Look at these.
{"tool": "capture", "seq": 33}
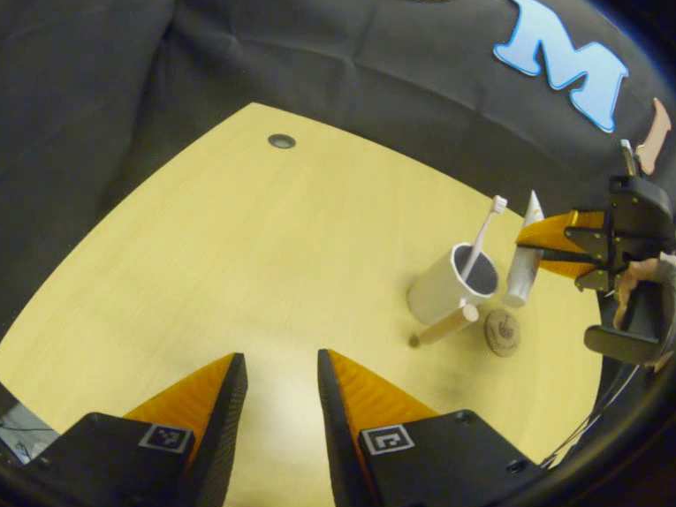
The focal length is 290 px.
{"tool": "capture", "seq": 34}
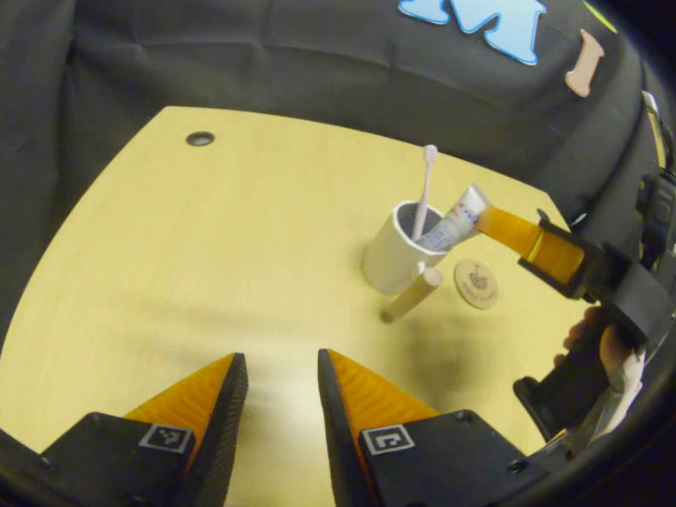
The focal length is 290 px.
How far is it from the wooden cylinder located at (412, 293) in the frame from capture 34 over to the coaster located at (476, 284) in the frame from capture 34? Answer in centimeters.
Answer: Around 19.9 centimetres.
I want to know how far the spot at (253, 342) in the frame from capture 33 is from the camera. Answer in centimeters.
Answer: It's about 29.7 centimetres away.
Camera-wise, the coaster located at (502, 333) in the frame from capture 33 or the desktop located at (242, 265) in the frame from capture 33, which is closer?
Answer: The desktop is closest.
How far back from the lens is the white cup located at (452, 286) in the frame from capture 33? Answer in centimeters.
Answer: Looks like 33.0 centimetres.
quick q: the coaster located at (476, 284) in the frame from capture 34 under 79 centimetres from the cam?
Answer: yes
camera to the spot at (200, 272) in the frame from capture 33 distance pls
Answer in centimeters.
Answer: The spot at (200, 272) in the frame from capture 33 sits about 32.9 centimetres away.
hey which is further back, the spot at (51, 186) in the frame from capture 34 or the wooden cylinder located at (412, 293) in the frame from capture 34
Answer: The spot at (51, 186) in the frame from capture 34 sits farther back.
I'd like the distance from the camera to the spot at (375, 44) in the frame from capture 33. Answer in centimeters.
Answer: 50.9 centimetres or so.
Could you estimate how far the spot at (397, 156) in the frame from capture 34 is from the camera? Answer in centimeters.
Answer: Close to 59.9 centimetres.
